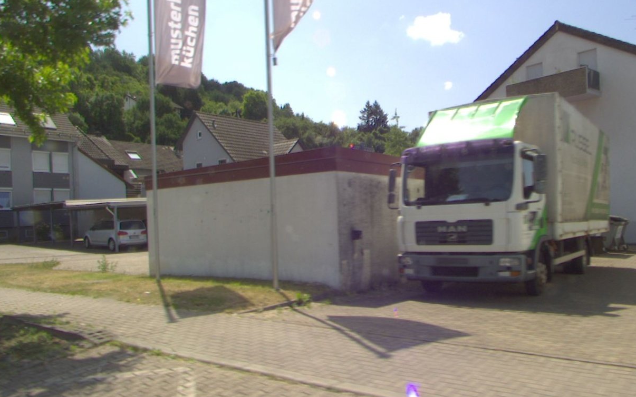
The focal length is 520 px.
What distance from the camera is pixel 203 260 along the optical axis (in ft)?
37.5

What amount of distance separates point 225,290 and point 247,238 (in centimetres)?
195

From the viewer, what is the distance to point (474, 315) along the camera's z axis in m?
6.89

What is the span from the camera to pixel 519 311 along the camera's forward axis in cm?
706

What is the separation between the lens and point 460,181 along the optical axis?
32.0 feet

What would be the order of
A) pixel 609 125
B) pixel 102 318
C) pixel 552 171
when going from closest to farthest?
pixel 102 318 → pixel 552 171 → pixel 609 125

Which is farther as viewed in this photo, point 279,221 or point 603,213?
point 603,213

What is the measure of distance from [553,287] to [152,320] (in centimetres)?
716

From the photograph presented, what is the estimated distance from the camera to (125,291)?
9.52 m

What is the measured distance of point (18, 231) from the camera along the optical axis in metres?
38.7

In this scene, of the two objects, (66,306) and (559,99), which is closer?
(66,306)

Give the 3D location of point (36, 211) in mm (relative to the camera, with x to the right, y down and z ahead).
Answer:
(-17476, 841, 34333)

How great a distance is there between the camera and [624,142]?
893 inches

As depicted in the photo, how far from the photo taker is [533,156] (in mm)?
8461

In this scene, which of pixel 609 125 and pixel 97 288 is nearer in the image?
pixel 97 288

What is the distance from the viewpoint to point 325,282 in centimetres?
943

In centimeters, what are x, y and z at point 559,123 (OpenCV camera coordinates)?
(435, -130, 899)

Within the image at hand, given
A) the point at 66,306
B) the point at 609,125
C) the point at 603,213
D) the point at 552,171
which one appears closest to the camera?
the point at 66,306

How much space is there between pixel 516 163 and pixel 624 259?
10.7 metres

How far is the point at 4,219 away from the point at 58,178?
15.1 ft

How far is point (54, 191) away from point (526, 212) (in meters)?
39.6

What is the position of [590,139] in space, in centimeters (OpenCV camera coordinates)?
(628, -130, 1141)

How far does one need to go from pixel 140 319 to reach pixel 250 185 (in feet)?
13.8
